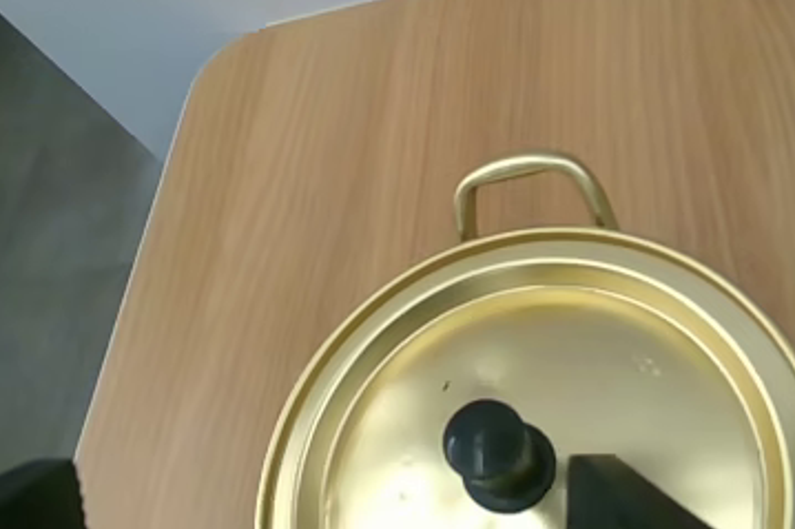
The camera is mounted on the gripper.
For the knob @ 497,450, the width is 3.3 centimeters.
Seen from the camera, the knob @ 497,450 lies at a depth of 22.6 centimeters.
